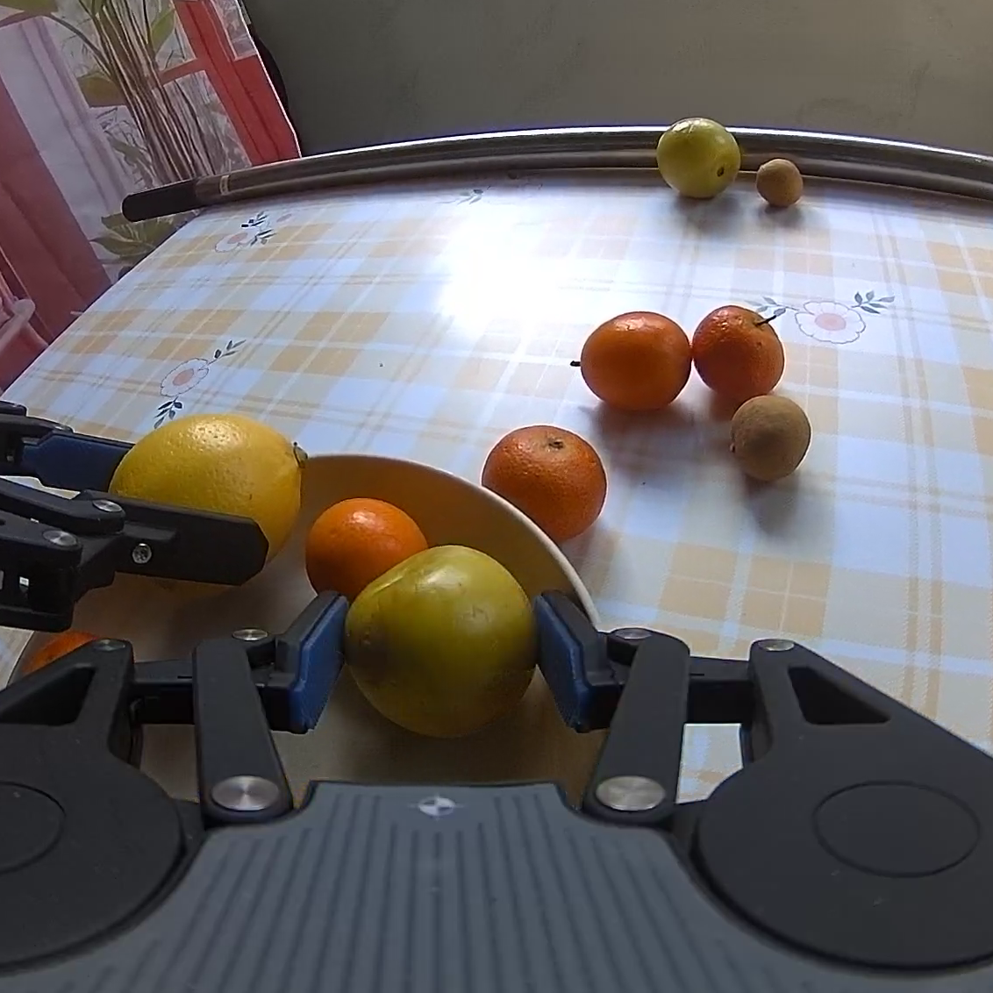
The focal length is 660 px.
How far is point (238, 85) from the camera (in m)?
0.856
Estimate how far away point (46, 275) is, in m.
0.729
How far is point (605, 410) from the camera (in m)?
0.238
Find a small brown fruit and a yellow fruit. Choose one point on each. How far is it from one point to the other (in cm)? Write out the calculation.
Small brown fruit: at (770, 432), depth ≈ 18.2 cm
Yellow fruit: at (439, 639), depth ≈ 12.0 cm
Difference in the image plane ≈ 10.9 cm
Depth difference = 18.2 - 12.0 = 6.2 cm
Straight-line distance = √(difference in the image plane² + depth difference²) = √(10.9² + 6.2²) = 12.5 cm
